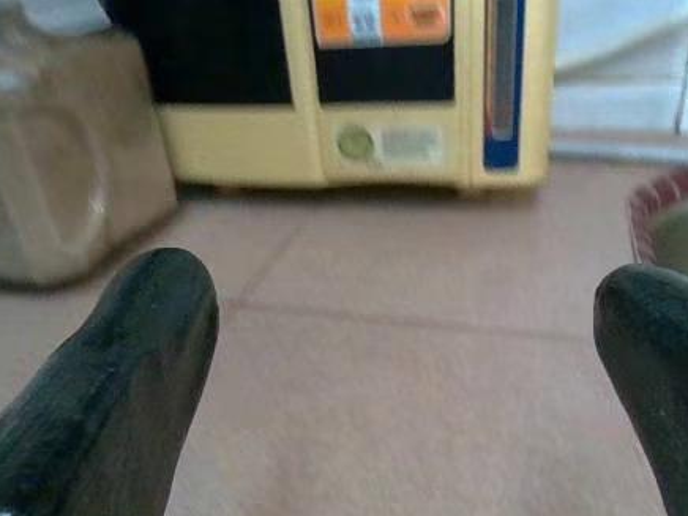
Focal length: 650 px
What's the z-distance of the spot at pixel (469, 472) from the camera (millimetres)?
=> Roughly 206 mm from the viewpoint.
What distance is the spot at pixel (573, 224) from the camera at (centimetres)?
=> I'd say 34.9 cm.
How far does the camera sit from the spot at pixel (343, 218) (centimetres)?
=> Around 37.3 cm.
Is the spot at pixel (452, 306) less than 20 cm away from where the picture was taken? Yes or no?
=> no
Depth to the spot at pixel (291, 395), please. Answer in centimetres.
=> The camera is 24.6 cm from the spot at pixel (291, 395).
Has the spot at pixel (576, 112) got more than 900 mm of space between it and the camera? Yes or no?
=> no
